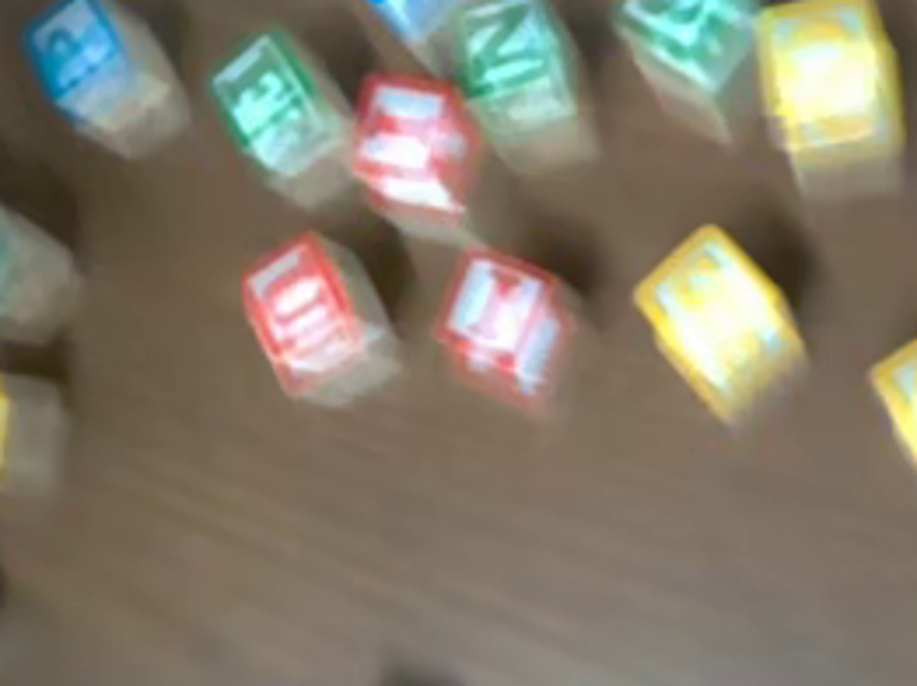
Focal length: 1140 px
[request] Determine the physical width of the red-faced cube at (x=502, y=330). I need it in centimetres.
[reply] roughly 3.5 centimetres
